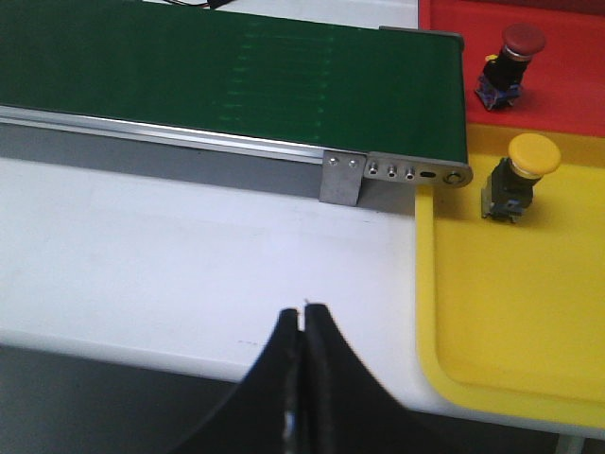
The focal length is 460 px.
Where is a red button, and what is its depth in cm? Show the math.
Position in the image: (524, 38)
Edges: (503, 39), (544, 39)
Span in the image = 544 - 503 = 41 px
Physical span: about 3.6 cm
Distance from the camera = focal length * physical span / span in the image = 460 * 3.6 / 41 = 40.4 cm
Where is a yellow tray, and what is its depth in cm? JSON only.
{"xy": [511, 293], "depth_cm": 36.6}
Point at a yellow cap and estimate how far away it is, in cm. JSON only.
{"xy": [534, 153], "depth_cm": 34.6}
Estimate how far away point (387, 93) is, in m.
0.39
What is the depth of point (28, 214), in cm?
40.0
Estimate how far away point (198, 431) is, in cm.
6.6
